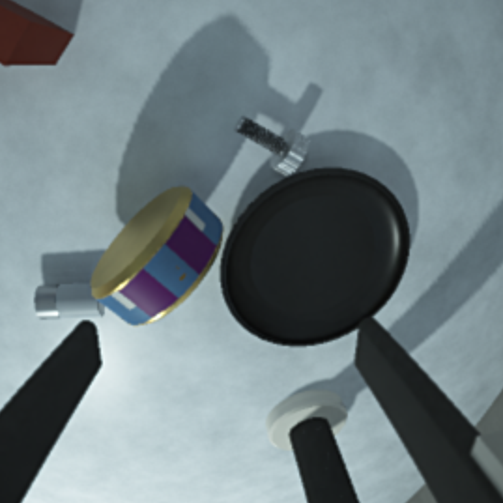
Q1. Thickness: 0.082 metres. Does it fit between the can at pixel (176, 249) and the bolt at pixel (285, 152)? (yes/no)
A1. no

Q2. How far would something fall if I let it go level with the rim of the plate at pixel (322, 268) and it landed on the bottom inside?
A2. roughly 0.015 metres

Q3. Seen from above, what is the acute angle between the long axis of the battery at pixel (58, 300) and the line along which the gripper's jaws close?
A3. roughly 0 degrees

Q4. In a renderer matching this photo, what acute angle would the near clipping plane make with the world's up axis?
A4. roughly 60 degrees

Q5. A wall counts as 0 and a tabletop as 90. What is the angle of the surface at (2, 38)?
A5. roughly 90 degrees

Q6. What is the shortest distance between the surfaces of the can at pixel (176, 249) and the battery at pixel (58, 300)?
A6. roughly 0.023 metres

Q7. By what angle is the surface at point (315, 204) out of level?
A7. roughly 2 degrees

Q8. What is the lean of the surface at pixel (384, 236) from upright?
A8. roughly 69 degrees

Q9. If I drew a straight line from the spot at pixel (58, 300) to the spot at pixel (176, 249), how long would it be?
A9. roughly 0.123 metres

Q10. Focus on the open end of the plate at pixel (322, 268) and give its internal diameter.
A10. roughly 0.144 metres

